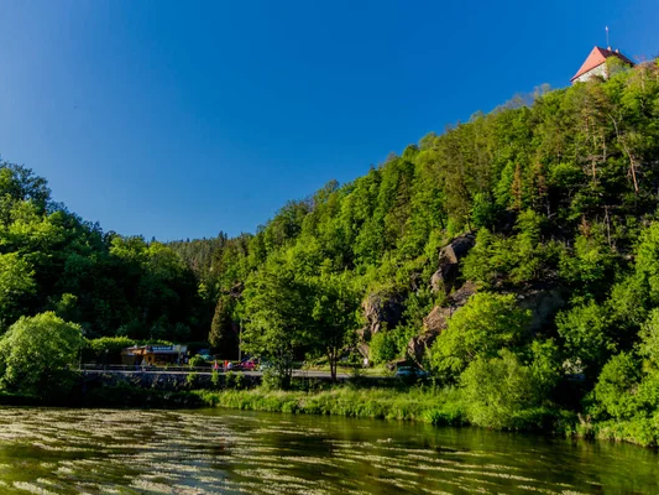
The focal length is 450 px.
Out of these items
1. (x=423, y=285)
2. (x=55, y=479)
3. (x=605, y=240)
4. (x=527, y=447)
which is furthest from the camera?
(x=423, y=285)

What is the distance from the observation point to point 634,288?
127 feet

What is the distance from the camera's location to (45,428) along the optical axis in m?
25.4

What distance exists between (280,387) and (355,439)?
812 inches

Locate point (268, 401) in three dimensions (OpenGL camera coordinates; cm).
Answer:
(-568, -1442, -4174)

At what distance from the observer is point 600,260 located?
49.9m

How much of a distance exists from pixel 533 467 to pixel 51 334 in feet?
136

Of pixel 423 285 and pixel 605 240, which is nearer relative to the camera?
pixel 605 240

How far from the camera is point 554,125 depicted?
75.2 metres

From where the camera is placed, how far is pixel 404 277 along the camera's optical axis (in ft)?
231

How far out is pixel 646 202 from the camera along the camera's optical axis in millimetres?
60542

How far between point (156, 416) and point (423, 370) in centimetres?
2630

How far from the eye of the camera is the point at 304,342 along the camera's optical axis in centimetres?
4675

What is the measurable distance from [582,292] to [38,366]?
54.8 meters

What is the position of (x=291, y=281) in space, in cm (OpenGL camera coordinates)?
(-419, -373, -4876)

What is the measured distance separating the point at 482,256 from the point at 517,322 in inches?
694

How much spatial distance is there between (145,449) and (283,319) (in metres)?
26.6

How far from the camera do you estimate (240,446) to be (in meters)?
22.2

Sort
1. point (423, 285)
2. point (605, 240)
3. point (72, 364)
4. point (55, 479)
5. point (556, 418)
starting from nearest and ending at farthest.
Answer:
point (55, 479) < point (556, 418) < point (72, 364) < point (605, 240) < point (423, 285)

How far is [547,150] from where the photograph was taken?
72.7 m

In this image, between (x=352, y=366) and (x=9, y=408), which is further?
(x=352, y=366)

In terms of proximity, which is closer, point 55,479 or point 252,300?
point 55,479

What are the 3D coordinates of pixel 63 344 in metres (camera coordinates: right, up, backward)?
(-25.28, -9.24, -42.15)
